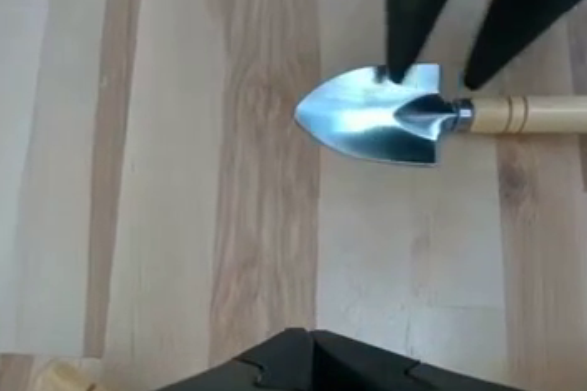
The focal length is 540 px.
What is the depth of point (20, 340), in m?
0.224
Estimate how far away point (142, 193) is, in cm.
24.2
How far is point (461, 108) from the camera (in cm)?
25.7
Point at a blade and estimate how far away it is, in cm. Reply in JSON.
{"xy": [348, 113], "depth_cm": 25.6}
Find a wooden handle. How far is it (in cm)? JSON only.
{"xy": [517, 113], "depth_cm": 25.9}
